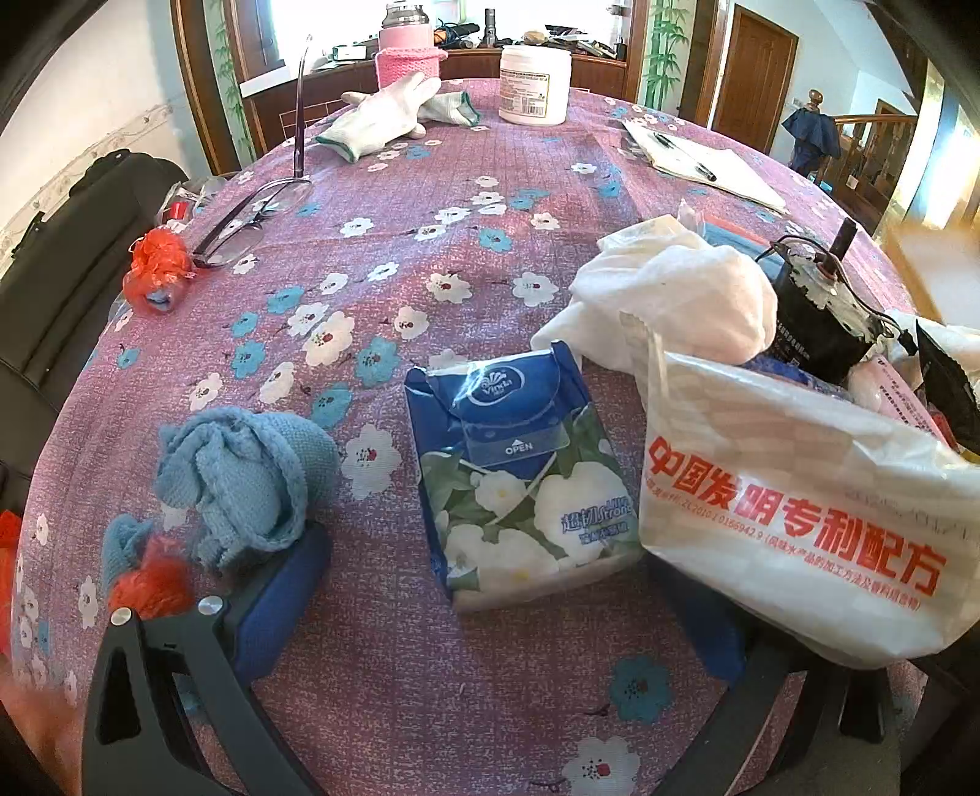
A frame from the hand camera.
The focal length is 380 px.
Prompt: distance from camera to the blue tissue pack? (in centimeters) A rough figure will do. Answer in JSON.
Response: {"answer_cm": 10}

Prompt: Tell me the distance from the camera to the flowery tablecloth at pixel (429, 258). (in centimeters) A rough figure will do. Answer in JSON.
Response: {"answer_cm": 19}

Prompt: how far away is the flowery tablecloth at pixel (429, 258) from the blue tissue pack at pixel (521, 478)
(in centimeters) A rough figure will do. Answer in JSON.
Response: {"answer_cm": 14}

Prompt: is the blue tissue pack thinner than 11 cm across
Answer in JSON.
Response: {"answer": true}

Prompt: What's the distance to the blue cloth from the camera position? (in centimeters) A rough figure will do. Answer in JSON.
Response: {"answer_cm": 8}

